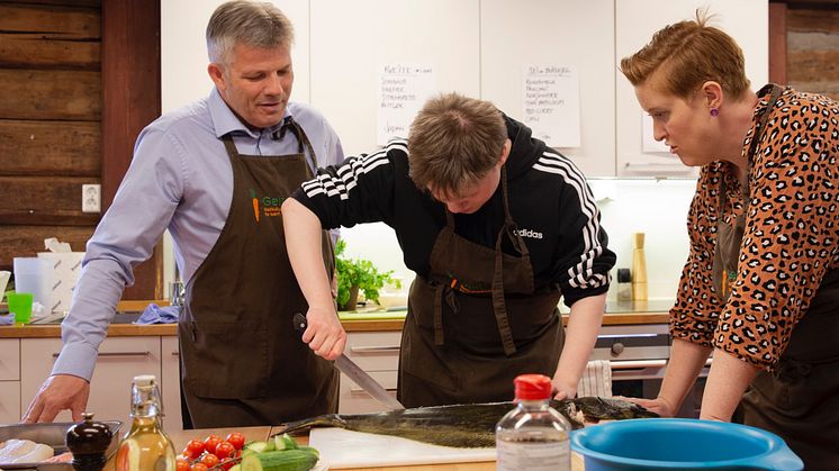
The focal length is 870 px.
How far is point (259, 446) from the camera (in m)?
1.298
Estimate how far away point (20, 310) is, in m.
3.053
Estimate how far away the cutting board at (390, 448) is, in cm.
149.0
